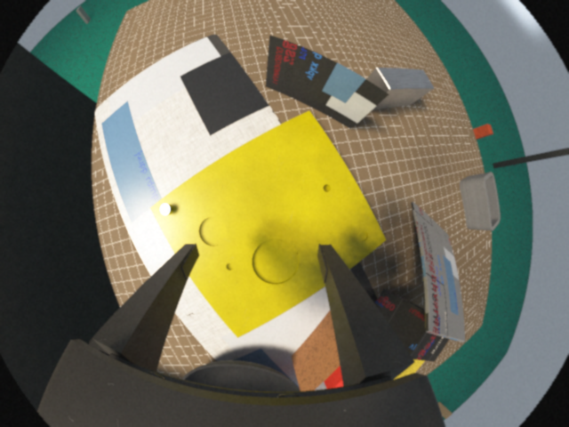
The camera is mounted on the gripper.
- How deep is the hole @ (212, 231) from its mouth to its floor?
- Approximately 0.004 m
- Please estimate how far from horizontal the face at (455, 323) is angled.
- Approximately 39°
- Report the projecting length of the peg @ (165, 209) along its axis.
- Approximately 0.010 m
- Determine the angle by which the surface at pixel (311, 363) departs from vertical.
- Approximately 0°
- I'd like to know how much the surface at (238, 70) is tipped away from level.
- Approximately 1°
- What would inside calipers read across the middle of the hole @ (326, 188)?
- Approximately 0.008 m
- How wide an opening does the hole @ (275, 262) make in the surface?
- Approximately 0.047 m
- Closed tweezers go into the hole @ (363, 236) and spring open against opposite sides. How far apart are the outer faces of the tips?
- Approximately 0.011 m
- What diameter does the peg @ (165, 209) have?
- Approximately 0.011 m
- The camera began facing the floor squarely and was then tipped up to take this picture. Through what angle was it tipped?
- Approximately 7°
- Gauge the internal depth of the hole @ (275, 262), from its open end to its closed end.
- Approximately 0.004 m
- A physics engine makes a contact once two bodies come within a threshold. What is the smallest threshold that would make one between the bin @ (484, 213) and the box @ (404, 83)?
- Approximately 0.153 m
